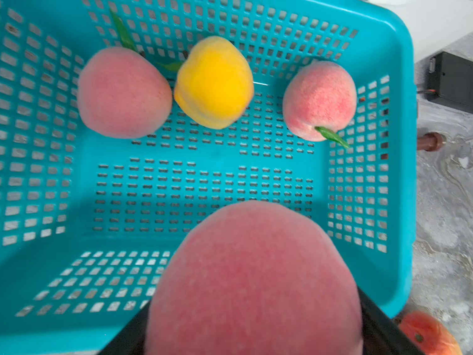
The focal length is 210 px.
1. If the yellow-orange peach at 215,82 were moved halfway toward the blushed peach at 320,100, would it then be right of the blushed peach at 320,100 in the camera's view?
No.
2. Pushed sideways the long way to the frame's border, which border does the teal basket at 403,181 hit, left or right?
Left.
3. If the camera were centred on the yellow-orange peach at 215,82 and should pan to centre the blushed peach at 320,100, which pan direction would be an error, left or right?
Left.
